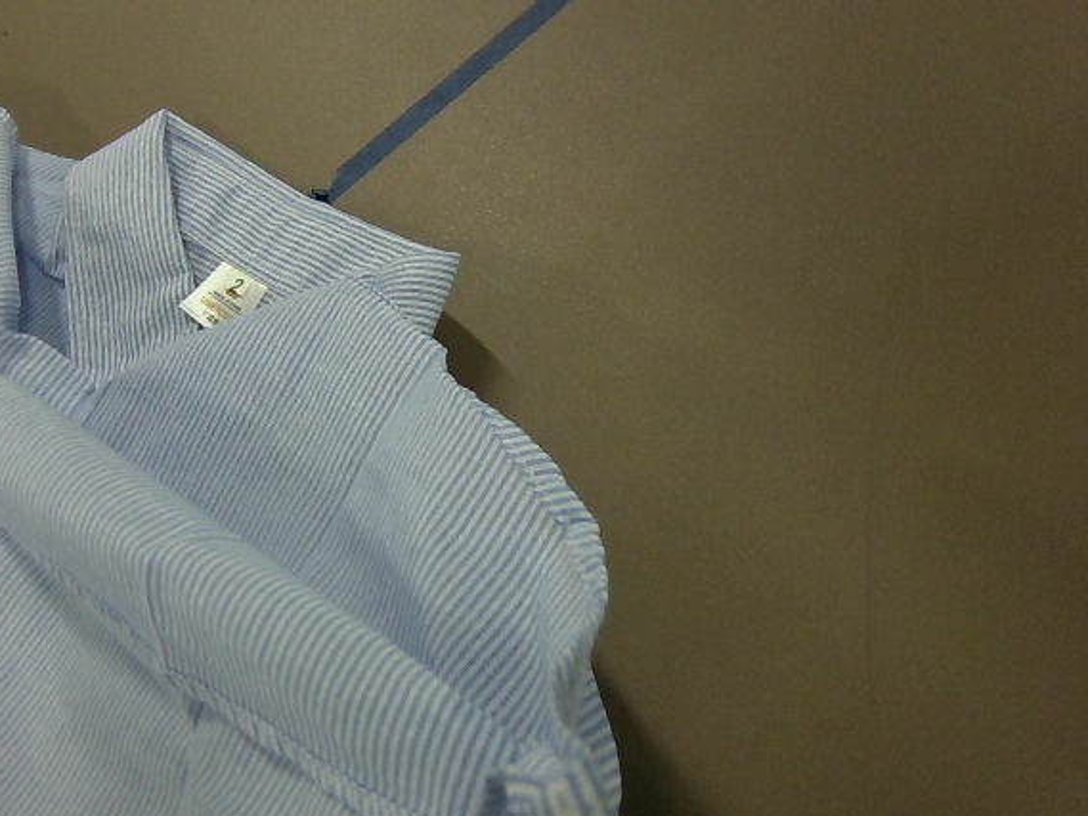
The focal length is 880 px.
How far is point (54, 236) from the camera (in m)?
0.324
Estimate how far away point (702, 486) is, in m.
0.261
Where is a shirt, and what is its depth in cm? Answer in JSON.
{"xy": [236, 602], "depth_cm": 21.7}
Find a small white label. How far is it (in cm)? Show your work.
Location: (228, 295)
Edge pixels: (200, 323), (249, 275)
Apparent size = √((249 − 200)² + (323 − 275)²) = 69 px
Actual size ≈ 2.5 cm
Depth = focal length × actual size / apparent size = 880 × 2.5 / 69 = 31.9 cm
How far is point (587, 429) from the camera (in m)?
0.273
